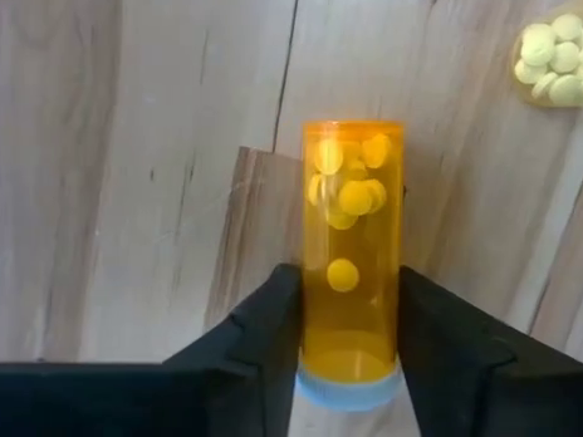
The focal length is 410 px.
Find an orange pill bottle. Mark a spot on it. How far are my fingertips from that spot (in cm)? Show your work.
Where the fingertips would meet: at (353, 285), depth ≈ 11.0 cm
Orange pill bottle: at (351, 376), depth ≈ 8.8 cm
Forward = object depth - fingertip depth = 8.8 - 11.0 = -2.2 cm
Right of the fingertips ≈ -0.2 cm
Down from the fingertips ≈ 1.6 cm
Distance = √(forward² + right² + down²) = √((-2.2)² + (-0.2)² + 1.6²) = 2.7 cm
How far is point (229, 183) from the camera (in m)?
0.098
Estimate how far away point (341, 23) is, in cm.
9.1
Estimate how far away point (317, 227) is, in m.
0.089
